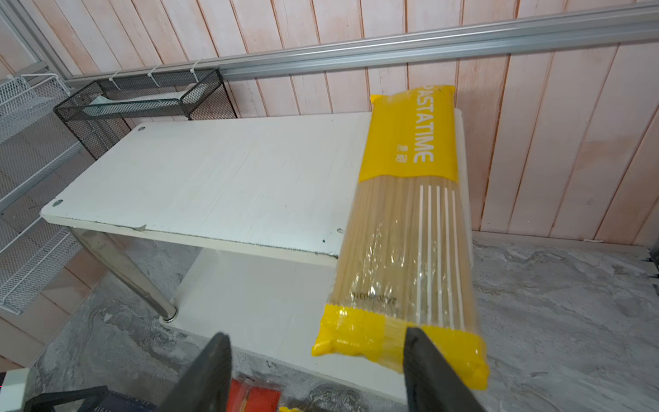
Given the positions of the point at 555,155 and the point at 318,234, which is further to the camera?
the point at 555,155

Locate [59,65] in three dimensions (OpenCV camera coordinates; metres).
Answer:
(-0.631, -0.308, 0.645)

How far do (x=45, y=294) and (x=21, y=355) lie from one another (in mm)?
124

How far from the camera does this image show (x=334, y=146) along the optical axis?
0.338 meters

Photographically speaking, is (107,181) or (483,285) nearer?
(107,181)

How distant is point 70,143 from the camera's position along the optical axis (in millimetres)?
705

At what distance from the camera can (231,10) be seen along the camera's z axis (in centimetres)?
48.7

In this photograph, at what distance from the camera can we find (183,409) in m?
0.068

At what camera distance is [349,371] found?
459 mm

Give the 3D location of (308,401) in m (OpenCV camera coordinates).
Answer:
(-0.034, 0.284, 0.504)

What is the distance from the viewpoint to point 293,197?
0.969 ft

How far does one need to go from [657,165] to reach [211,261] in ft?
2.560

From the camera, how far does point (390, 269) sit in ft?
0.642

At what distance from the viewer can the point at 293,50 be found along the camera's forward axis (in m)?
0.479

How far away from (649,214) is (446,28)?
463mm

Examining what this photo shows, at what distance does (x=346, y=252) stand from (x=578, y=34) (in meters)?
0.395

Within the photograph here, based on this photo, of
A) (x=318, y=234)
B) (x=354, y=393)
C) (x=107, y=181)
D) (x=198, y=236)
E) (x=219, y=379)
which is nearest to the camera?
(x=219, y=379)

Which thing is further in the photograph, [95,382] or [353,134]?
[95,382]

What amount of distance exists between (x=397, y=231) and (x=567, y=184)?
1.626 feet

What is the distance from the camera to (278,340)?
506mm

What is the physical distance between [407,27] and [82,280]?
93.0 centimetres

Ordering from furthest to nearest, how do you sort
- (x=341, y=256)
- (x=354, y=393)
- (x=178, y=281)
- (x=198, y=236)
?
(x=178, y=281) → (x=354, y=393) → (x=198, y=236) → (x=341, y=256)

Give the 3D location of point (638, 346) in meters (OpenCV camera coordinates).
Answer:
(0.438, 0.183, 0.479)
